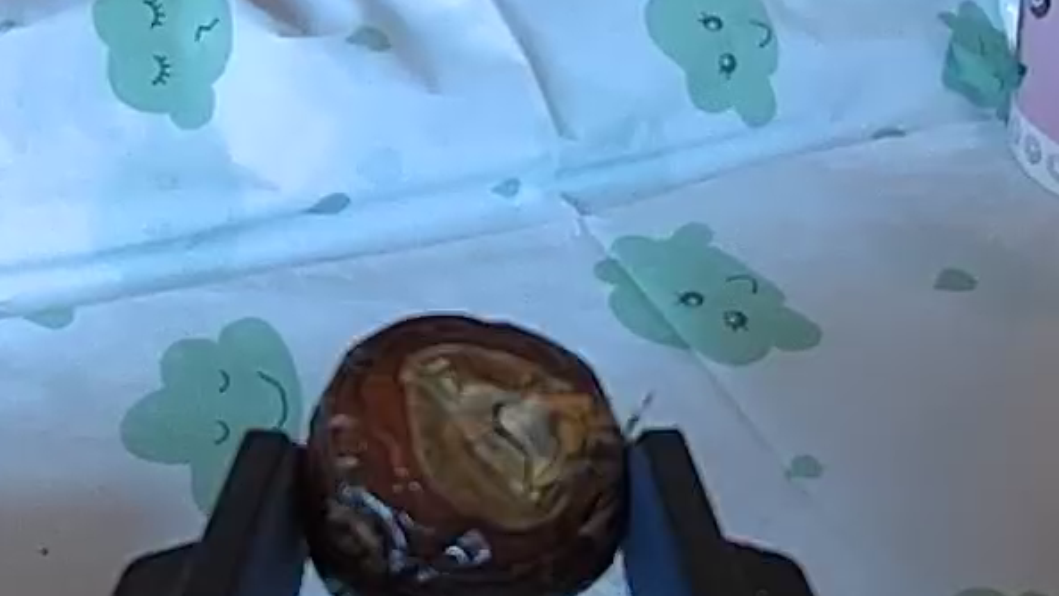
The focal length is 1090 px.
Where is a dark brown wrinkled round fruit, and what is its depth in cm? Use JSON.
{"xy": [467, 450], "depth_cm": 10.8}
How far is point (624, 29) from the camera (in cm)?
34.7
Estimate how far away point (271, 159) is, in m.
0.31
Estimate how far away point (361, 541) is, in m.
0.11
